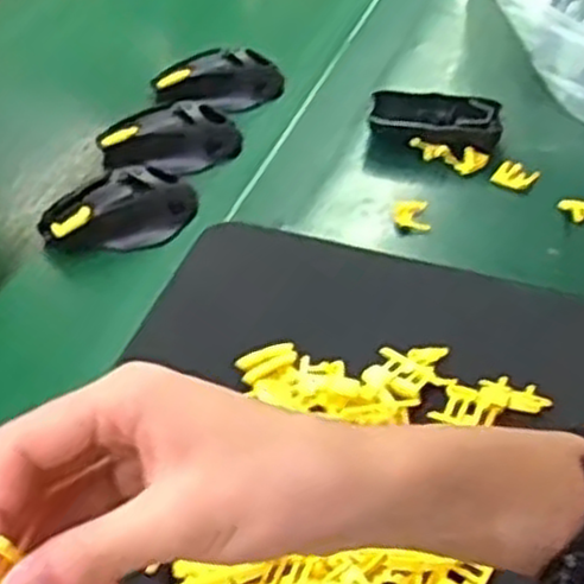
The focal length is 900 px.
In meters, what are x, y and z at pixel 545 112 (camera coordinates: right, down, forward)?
(0.228, -0.162, 0.805)

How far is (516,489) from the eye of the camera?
340 mm

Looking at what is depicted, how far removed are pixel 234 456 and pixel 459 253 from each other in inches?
15.34

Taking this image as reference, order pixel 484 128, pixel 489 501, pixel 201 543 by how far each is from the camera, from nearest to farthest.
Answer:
pixel 201 543
pixel 489 501
pixel 484 128

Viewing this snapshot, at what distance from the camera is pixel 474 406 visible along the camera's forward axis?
0.536 m

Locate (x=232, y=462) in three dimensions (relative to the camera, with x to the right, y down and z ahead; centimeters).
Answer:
(-2.0, 5.6, 29.4)

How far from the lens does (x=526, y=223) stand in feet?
2.258

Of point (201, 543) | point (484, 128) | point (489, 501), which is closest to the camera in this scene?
point (201, 543)

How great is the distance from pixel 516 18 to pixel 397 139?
20.2 cm

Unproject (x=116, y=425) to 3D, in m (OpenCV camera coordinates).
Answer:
(-0.060, 0.046, 0.309)

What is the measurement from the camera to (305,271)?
26.96 inches

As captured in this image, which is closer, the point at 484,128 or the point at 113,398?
the point at 113,398

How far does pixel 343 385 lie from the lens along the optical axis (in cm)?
52.2

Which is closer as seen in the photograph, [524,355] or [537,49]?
[524,355]

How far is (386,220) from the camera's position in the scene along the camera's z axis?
68.2 centimetres

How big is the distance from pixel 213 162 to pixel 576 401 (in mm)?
355

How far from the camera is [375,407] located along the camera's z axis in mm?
513

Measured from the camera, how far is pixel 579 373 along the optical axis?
0.672 m

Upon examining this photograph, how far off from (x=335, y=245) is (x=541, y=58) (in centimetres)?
30.8

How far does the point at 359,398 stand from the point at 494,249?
20.2 cm

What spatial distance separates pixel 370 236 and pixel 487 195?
4.65 inches

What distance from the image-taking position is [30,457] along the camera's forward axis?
0.301m

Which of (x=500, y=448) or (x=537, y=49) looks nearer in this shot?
(x=500, y=448)
